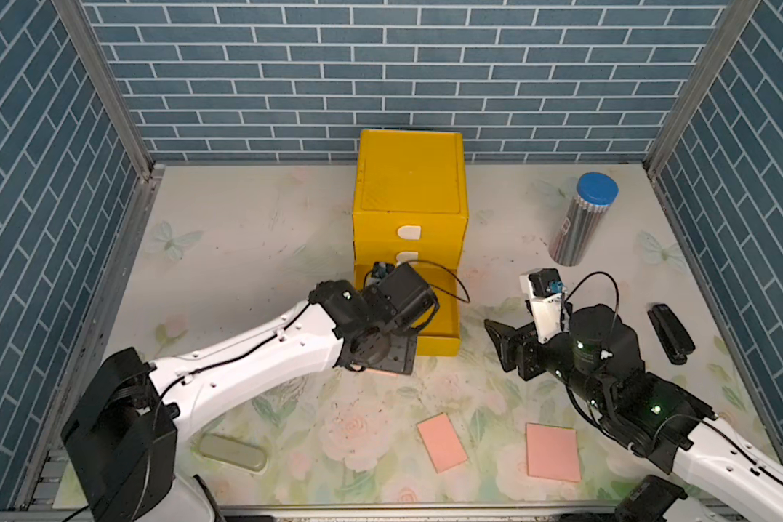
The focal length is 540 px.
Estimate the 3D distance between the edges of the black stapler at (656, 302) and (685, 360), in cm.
10.9
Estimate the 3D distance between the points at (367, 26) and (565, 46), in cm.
38.5
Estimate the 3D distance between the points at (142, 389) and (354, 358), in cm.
21.7
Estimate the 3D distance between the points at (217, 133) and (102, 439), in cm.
85.1
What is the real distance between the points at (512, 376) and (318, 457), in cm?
34.9
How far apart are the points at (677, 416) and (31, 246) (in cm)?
94.4
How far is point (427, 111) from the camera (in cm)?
116.2
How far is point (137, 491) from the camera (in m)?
0.437
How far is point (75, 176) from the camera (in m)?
0.993
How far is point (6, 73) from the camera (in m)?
0.812
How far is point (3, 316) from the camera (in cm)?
80.0
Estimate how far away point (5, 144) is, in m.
0.809
